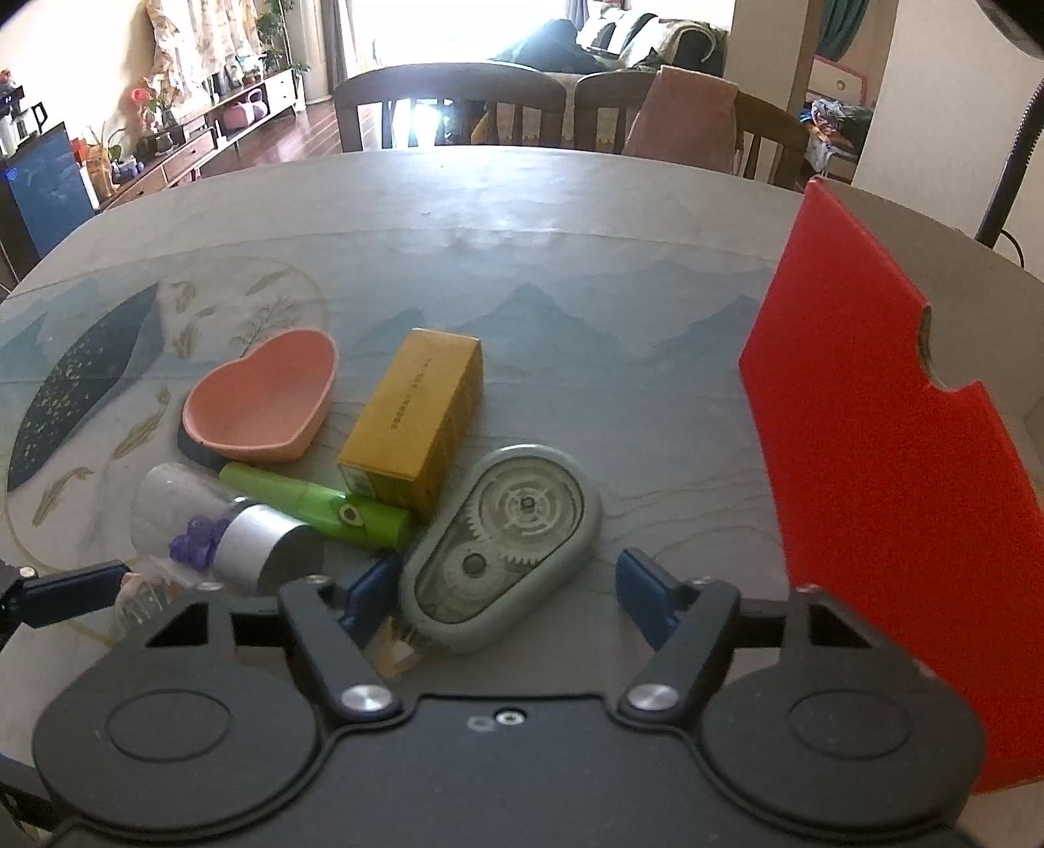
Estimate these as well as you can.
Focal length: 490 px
<question>If the photo were mistakenly rotated 180 degrees and then flipped left-to-right, which side of centre would the green tube be on, right or left?
1. right 2. left</question>
<answer>2. left</answer>
<question>Turning the image 90 degrees counterclockwise, in which half would the green tube land, top or bottom?
1. top 2. bottom</question>
<answer>2. bottom</answer>
